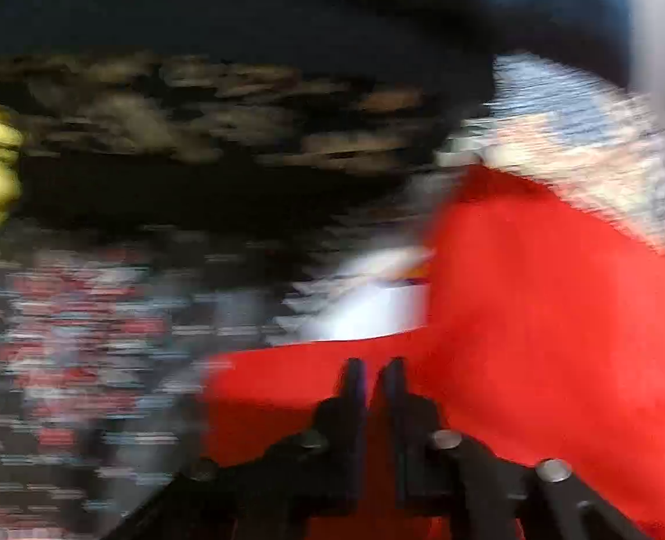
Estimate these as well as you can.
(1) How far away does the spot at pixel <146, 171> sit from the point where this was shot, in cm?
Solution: 12.8
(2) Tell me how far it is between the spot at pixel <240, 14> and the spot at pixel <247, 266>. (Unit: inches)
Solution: 4.7
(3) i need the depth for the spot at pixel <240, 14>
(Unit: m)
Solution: 0.074
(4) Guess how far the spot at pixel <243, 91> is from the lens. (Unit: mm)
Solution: 103
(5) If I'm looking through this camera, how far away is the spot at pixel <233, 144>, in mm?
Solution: 122
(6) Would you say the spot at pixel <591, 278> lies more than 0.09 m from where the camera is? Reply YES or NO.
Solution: YES.
